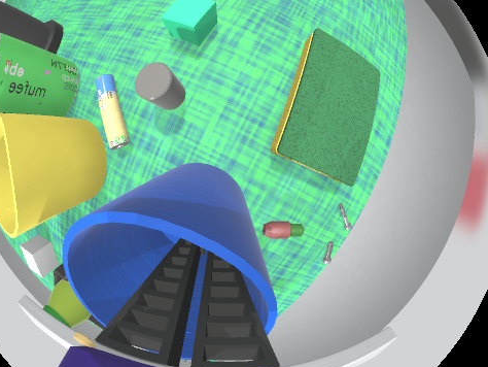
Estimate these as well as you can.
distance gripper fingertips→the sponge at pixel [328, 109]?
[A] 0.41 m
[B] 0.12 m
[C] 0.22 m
B

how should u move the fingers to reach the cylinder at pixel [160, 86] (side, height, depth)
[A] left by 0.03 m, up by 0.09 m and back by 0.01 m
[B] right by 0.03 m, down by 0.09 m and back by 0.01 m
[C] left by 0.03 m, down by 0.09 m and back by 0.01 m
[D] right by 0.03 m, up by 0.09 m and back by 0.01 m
A

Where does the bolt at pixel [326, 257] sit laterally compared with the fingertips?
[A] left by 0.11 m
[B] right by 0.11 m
B

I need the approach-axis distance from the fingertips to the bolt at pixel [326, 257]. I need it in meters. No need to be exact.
0.02 m

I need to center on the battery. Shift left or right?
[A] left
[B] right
A

